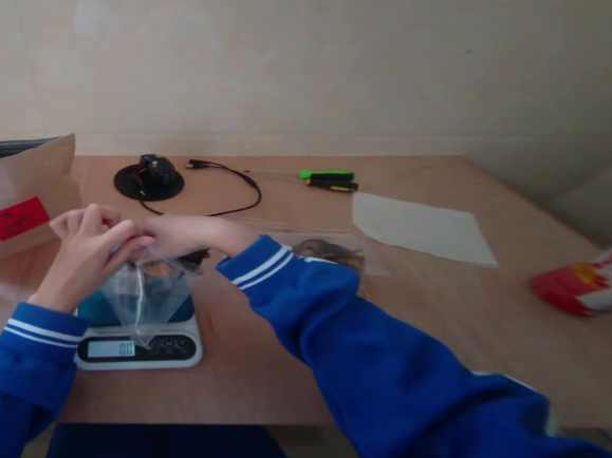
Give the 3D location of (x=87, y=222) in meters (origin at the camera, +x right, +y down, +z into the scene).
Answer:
(-0.176, 0.001, 0.260)

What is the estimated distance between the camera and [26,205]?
0.284 meters

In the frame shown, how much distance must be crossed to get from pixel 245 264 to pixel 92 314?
18.8 cm

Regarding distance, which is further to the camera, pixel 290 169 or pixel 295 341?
pixel 290 169

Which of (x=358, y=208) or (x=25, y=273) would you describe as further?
(x=358, y=208)

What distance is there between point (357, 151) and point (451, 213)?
20.8 centimetres

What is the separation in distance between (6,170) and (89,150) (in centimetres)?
36.3

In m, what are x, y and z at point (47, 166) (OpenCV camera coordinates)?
(-0.245, -0.077, 0.275)

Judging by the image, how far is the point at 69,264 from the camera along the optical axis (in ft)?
0.866

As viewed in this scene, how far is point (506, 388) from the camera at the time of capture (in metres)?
0.313

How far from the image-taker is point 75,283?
0.866 ft

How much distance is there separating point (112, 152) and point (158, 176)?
14.9 cm

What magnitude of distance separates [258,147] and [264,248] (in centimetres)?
46.3

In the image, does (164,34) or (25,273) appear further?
(164,34)

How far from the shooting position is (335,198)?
66.6cm

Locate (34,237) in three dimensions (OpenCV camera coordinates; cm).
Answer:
(-34.8, 3.3, 38.3)

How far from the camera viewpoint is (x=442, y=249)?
65.1 cm

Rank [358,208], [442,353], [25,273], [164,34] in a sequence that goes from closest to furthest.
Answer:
[442,353]
[25,273]
[164,34]
[358,208]

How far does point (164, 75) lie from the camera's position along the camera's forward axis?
0.479 m

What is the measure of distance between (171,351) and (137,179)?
33.7 centimetres

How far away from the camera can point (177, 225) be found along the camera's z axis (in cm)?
31.4

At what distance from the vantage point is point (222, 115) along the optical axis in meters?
0.594

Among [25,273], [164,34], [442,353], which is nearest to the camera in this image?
[442,353]
